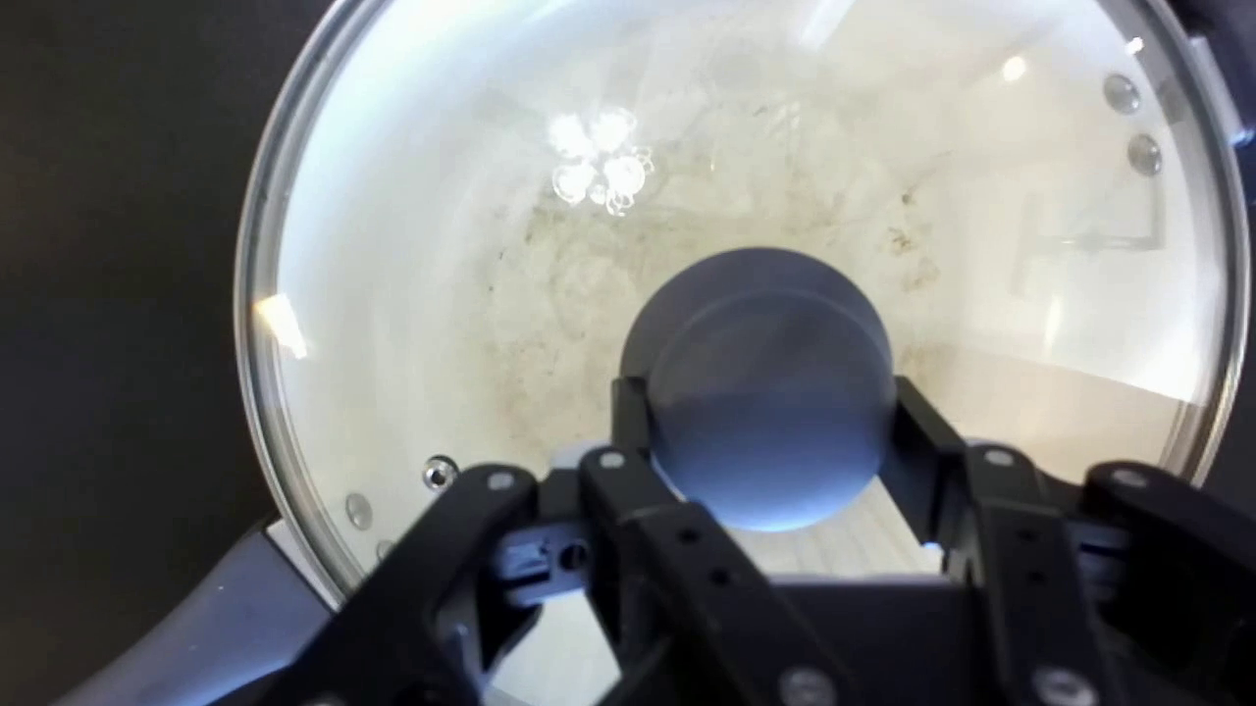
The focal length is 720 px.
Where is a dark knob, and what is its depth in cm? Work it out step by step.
Pixel: (765, 381)
Endpoints: (651, 299), (876, 473)
Size in pixels = √((876 − 651)² + (473 − 299)²) = 284 px
Physical size ≈ 6.3 cm
Distance = focal length × physical size / size in pixels = 720 × 6.3 / 284 = 16.0 cm
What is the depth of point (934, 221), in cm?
25.2
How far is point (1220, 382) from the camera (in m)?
0.202
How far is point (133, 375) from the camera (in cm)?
28.9
